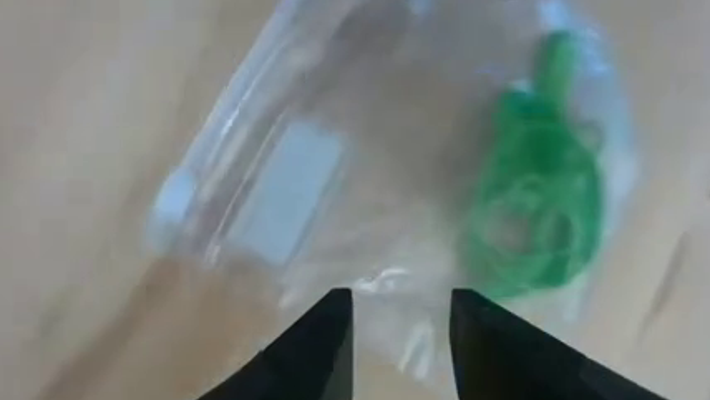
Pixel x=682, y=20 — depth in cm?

25.1 centimeters

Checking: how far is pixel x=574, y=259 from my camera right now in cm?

21.4 centimeters

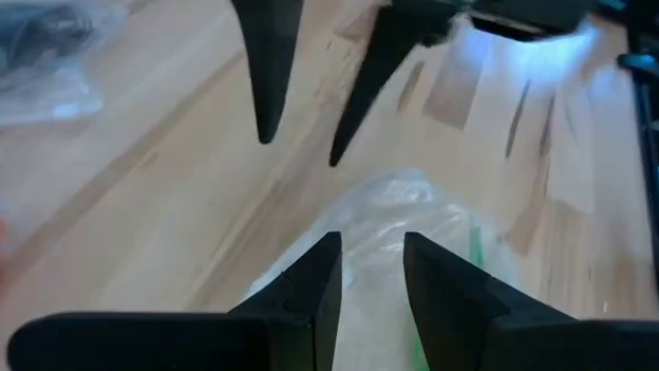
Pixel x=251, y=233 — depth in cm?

23.6 centimeters

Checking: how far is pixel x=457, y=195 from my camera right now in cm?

28.5 centimeters

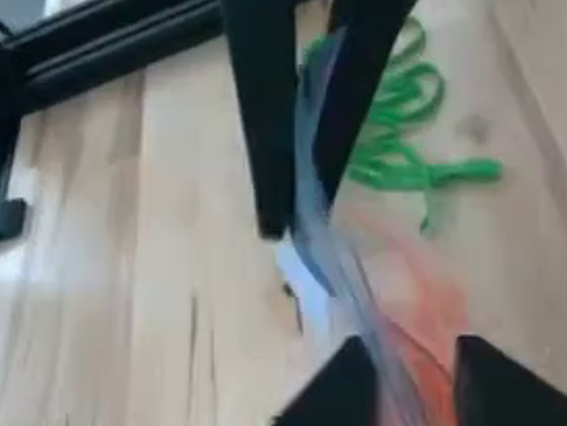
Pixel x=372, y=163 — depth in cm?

33.4 centimeters

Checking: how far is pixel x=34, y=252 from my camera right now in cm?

40.7 centimeters

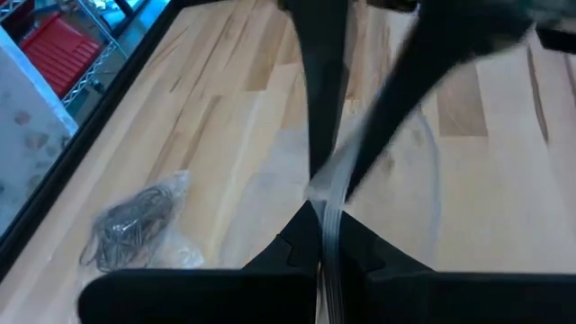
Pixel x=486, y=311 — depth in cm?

3.5 centimeters

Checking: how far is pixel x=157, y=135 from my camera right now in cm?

42.8 centimeters

